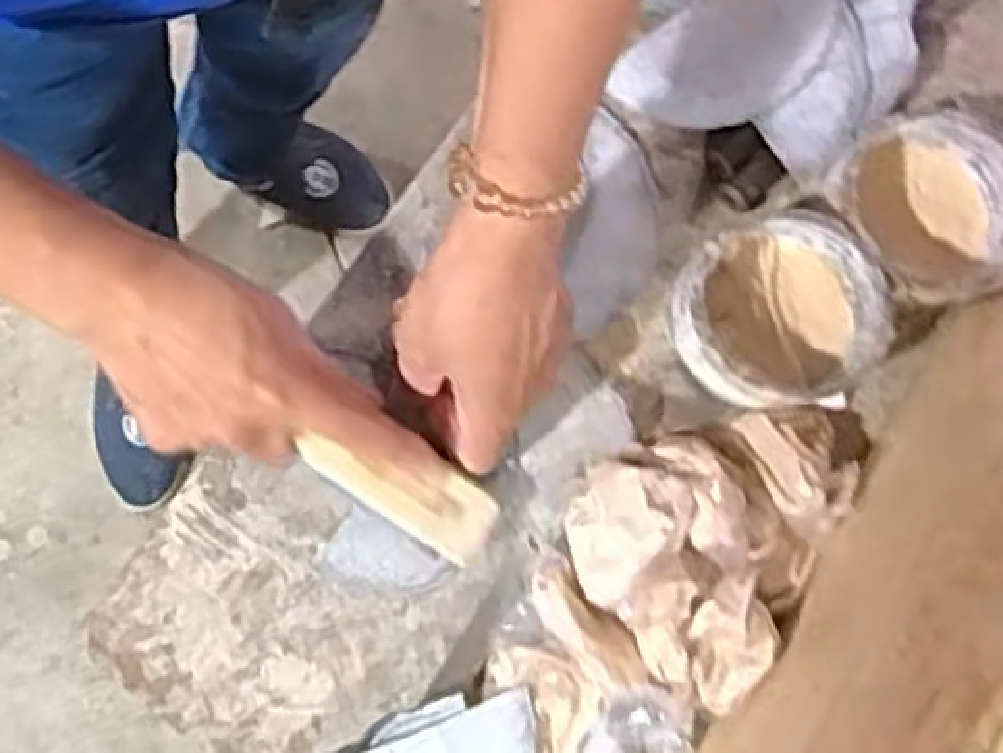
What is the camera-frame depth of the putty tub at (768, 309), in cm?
50.7
